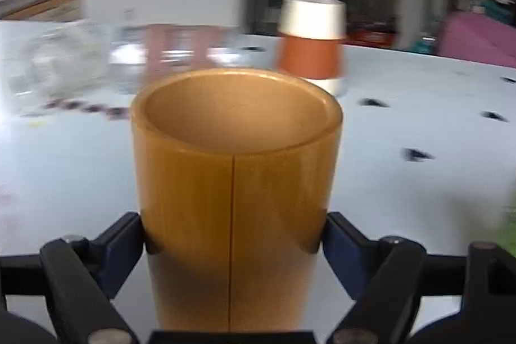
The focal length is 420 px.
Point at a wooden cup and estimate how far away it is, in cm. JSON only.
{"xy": [225, 232], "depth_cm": 10.1}
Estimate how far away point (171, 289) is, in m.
0.116
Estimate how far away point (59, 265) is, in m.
0.079
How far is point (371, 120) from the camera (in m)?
0.411
